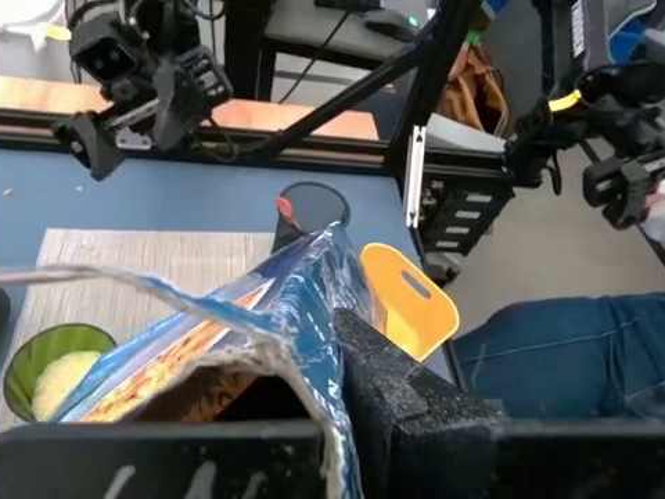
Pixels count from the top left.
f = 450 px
Give me the range from the camera to point x=563, y=143. Use centimetres. A rough figure will do.
Answer: about 77 cm
How much distance separates the camera from point x=189, y=175, in centimetres? A rough figure will do.
Answer: about 68 cm
Taking depth into account, what's the distance between point x=169, y=171 and point x=639, y=327, in centimetres? A rough figure will do.
Answer: about 74 cm
